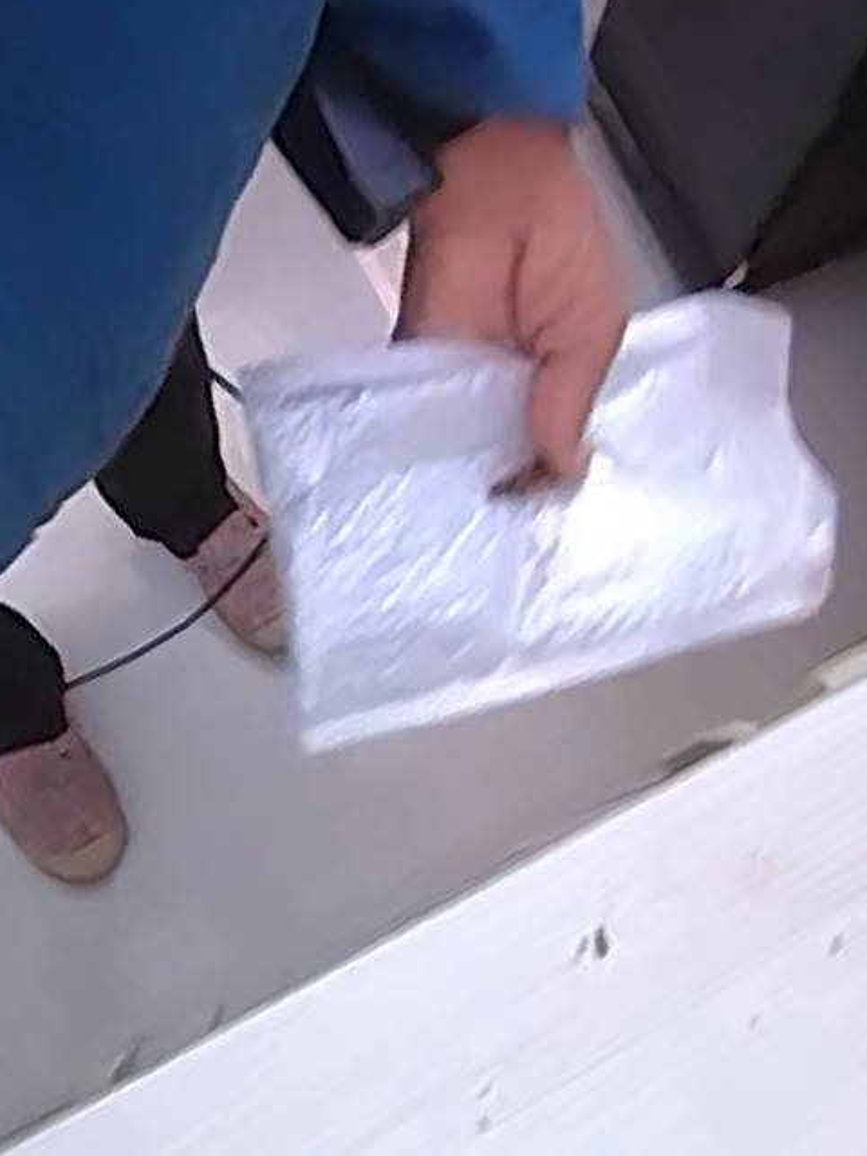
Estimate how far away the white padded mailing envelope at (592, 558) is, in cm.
47.6
